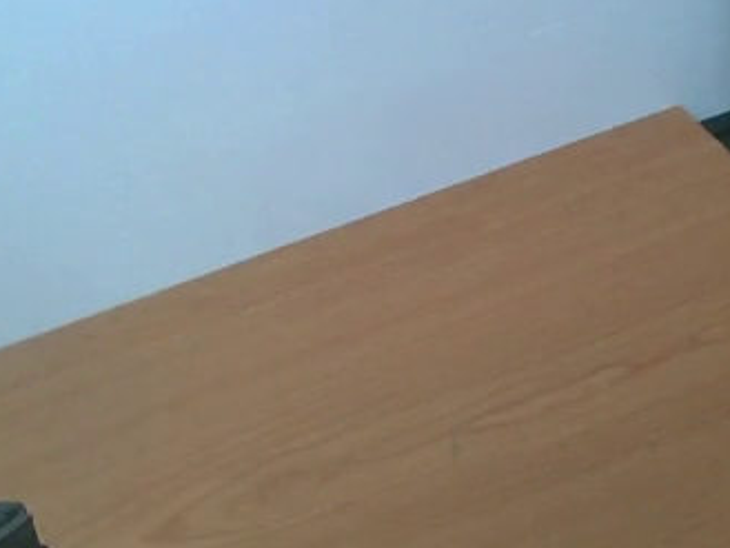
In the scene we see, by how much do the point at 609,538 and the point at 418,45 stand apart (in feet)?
0.939

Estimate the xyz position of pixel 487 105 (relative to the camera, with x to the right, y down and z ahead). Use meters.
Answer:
(0.074, -0.101, 0.516)

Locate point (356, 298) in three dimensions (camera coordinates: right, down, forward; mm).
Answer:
(-4, 13, 490)

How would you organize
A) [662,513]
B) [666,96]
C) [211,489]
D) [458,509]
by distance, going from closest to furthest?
[662,513] → [458,509] → [211,489] → [666,96]

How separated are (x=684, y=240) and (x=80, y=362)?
345 mm

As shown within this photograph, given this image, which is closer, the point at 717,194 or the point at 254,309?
the point at 717,194

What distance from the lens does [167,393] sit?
1.552 feet

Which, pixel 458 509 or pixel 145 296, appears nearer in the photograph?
pixel 458 509

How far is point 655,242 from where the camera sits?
45.0 cm

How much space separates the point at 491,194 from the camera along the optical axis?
0.530 m

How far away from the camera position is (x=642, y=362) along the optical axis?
1.277ft

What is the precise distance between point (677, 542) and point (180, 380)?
0.271 metres

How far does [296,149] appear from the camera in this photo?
514mm

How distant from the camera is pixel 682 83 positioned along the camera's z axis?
1.729ft

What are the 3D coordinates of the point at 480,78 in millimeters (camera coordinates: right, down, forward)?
(68, -115, 505)

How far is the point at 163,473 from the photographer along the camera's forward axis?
1.406 feet

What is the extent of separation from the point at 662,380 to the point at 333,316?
0.603ft

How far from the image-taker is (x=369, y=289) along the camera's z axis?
492 mm

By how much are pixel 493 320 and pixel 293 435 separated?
0.114 metres

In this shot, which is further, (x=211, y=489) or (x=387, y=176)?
(x=387, y=176)

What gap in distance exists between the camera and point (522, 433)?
38.0cm

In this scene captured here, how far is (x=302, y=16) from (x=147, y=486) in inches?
9.89

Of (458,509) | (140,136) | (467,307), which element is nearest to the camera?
(458,509)
